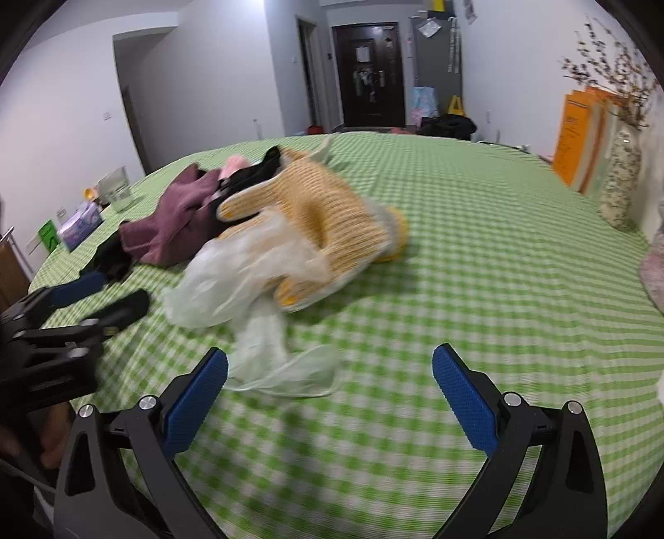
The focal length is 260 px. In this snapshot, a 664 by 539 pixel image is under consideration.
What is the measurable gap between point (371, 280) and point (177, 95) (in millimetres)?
3965

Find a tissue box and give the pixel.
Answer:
(81, 224)

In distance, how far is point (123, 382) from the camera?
14.7 cm

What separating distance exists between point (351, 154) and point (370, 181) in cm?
16.0

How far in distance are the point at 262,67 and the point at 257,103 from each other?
463mm

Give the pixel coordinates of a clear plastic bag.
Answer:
(245, 274)

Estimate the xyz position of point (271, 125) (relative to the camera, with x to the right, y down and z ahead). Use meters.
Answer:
(-0.690, -1.733, 2.560)

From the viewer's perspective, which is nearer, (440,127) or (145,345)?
(145,345)

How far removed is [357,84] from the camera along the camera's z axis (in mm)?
3693

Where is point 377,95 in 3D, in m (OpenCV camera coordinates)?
(0.836, -3.242, 3.760)

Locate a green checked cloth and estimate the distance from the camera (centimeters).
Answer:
(477, 257), 21.2 centimeters

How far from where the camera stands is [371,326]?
0.17 m

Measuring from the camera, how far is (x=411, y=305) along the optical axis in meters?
0.18

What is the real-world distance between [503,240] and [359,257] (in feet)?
0.57

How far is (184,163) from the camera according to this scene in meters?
0.71

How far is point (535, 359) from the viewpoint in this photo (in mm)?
129

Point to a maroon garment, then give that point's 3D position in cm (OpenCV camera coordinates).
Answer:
(179, 216), at (-16.1, -6.2, 23.2)

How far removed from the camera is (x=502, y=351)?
140 mm

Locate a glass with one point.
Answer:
(118, 191)

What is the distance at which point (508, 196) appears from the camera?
301 millimetres

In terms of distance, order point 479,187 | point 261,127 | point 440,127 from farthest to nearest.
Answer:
point 261,127, point 440,127, point 479,187

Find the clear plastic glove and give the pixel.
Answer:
(266, 265)

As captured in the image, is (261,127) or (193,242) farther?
(261,127)
